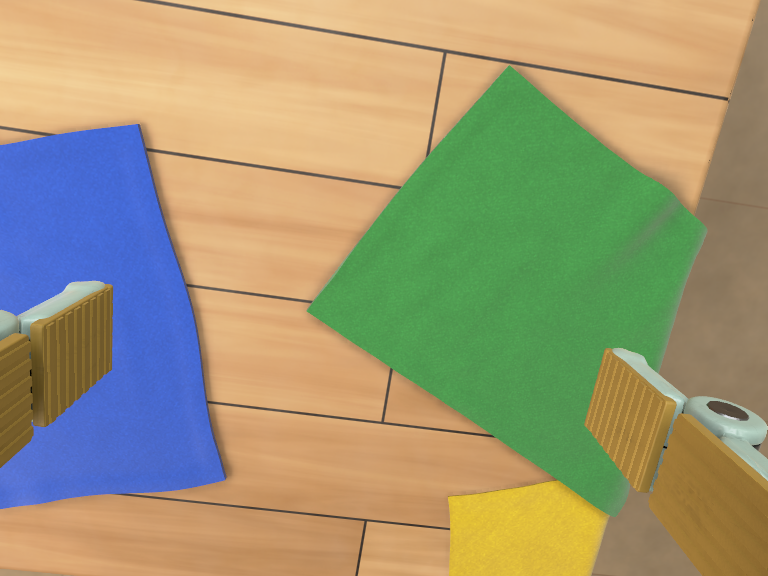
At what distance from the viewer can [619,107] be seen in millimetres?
411

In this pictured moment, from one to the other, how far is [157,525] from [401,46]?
17.88 inches

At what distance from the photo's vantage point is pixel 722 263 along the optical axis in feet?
4.084

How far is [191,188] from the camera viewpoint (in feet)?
1.370

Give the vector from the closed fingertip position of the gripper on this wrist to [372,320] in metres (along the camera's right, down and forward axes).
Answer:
(-0.001, 0.001, 0.243)

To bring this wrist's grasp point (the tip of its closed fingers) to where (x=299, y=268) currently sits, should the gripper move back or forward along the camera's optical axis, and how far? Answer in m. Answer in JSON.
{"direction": "forward", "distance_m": 0.234}

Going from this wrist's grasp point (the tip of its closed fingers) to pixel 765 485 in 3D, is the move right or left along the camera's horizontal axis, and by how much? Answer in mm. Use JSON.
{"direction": "right", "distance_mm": 96}

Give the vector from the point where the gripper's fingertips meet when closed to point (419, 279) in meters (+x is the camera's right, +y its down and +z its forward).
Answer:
(0.036, -0.032, 0.235)

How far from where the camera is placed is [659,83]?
0.407m

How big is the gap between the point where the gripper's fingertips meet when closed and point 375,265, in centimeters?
23.5

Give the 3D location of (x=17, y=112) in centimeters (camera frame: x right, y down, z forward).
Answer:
(-26.3, -12.6, 39.9)

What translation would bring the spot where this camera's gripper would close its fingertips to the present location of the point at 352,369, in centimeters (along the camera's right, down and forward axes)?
(-1.8, 4.3, 25.9)

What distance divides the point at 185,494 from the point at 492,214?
0.359 m

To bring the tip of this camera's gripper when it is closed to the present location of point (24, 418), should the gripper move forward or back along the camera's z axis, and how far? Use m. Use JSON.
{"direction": "back", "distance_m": 0.055}

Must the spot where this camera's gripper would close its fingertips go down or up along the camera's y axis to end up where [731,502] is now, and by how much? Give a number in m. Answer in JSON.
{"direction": "down", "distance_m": 0.026}

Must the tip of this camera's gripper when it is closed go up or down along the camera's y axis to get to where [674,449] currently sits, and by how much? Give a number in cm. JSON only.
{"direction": "down", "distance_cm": 2.0}

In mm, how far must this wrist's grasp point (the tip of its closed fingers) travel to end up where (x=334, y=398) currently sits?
277

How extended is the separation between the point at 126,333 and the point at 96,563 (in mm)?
233

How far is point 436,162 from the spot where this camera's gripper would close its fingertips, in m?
0.245

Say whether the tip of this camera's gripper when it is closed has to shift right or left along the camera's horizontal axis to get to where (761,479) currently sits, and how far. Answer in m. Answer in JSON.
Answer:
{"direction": "right", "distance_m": 0.096}
